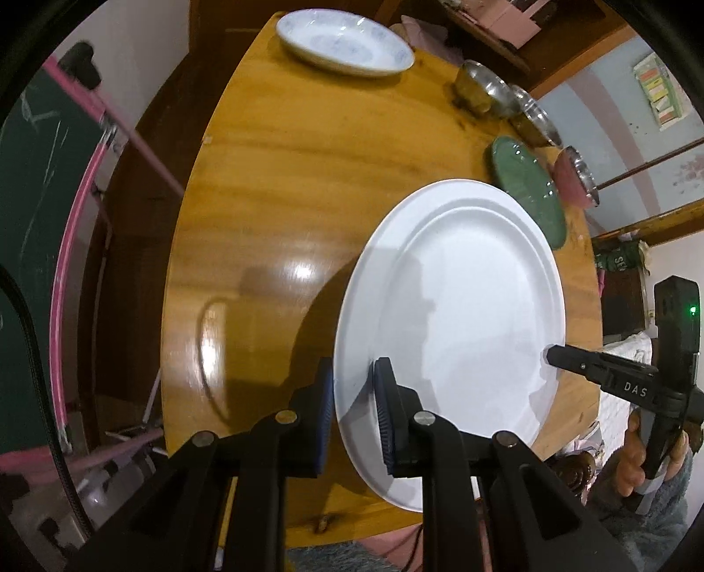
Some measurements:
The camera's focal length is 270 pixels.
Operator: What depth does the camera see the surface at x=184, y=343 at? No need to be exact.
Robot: 165 mm
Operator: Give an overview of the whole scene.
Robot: A wide-angle view shows a wooden table with a white oval plate held near the black gripper jaws in the foreground. A patterned dish, metal bowls and a green dish sit along the table's edges. On the right, a person's hand holds another black gripper that touches the white plate, and a dark green board with a pink frame stands on the left.
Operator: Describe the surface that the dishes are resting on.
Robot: The dishes are on a glossy, yellowish-brown wooden tabletop.
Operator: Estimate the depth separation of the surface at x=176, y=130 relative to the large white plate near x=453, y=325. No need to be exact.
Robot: 621 mm
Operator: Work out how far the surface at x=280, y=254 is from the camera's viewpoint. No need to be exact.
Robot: 198 mm
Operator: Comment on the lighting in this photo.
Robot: Indoor light, with bright reflections and visible shadows.
